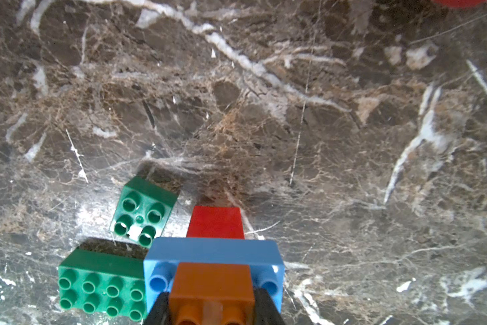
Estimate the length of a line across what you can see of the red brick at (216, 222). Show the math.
Physical size ≈ 3.2 cm
Opposite edges: (190, 221), (242, 223)
Size in the image = √((242 − 190)² + (223 − 221)²) = 52 px
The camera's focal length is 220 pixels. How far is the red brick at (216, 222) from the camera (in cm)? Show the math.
Distance from the camera = focal length × physical size ÷ size in the image = 220 × 3.2 ÷ 52 = 13.5 cm
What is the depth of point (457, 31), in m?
0.124
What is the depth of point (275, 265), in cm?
10.0
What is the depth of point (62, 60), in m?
0.135
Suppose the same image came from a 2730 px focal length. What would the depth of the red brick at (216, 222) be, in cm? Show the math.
Distance from the camera = focal length × physical size ÷ size in the image = 2730 × 3.2 ÷ 52 = 168.0 cm
